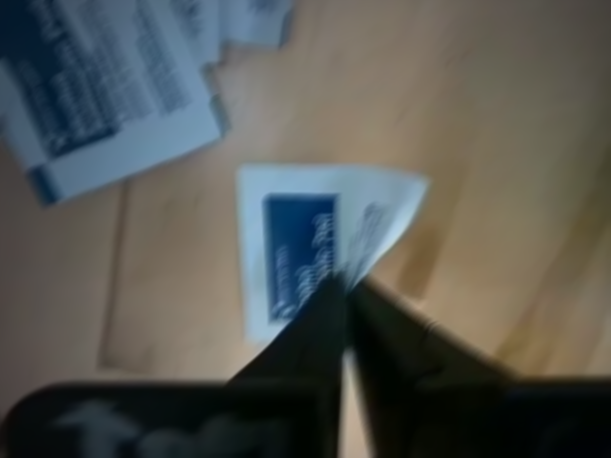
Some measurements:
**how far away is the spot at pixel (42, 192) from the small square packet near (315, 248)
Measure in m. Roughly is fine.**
Around 0.07 m.

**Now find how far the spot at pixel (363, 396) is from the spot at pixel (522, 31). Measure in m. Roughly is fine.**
Around 0.09 m.

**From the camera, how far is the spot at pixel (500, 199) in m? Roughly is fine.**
Around 0.11 m.

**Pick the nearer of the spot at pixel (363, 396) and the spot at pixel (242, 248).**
The spot at pixel (363, 396).

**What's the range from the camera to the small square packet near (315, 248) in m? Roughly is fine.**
Around 0.11 m.

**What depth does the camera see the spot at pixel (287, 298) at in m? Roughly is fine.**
Around 0.12 m.

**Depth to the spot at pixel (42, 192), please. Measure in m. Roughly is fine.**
Around 0.10 m.

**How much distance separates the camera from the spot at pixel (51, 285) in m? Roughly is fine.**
Around 0.12 m.

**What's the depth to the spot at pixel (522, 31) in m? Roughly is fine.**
Around 0.10 m.

